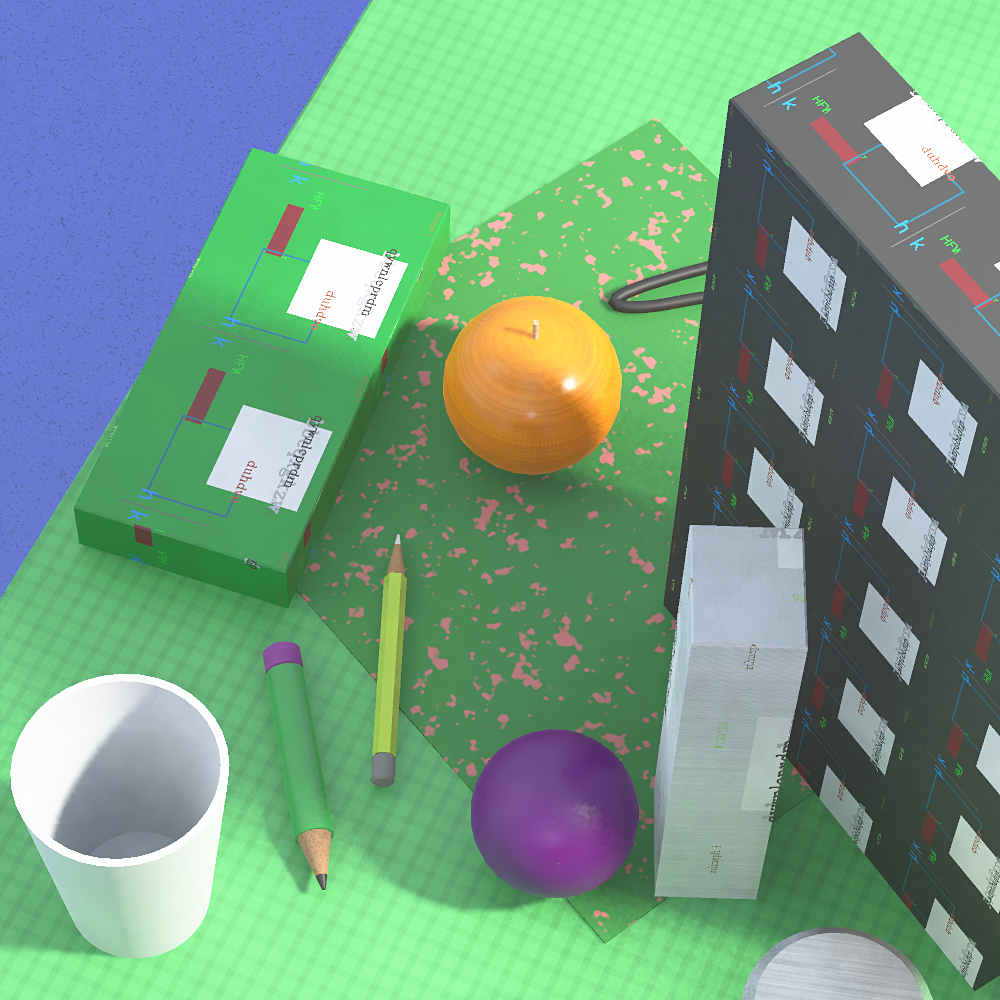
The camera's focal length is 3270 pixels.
the surface at (182, 139) farther than the marker @ (299, 755) by: 139 cm
true distance the marker @ (299, 755) to the box @ (265, 378): 17 cm
depth of the surface at (117, 236): 261 cm
depth at the box @ (265, 378): 135 cm
the surface at (238, 270) distance from viewpoint: 138 cm
the pencil @ (389, 671) depth value: 130 cm
distance from camera to the surface at (658, 159): 145 cm
